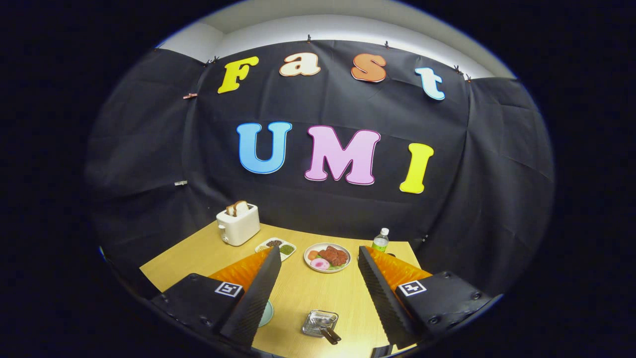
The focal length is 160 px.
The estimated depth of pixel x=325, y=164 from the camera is 80.3 cm.
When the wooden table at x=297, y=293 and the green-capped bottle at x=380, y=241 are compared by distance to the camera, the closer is the wooden table.
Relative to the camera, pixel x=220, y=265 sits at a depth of 50.4 cm.
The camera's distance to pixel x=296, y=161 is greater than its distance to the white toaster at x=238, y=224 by 16.7 cm.
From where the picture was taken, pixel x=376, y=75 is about 62.6 cm away.
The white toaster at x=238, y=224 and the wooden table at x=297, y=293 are 43.5 cm apart.
